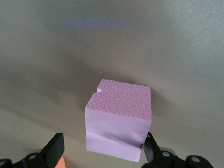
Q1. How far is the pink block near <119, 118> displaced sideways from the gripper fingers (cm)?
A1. 1.6cm right.

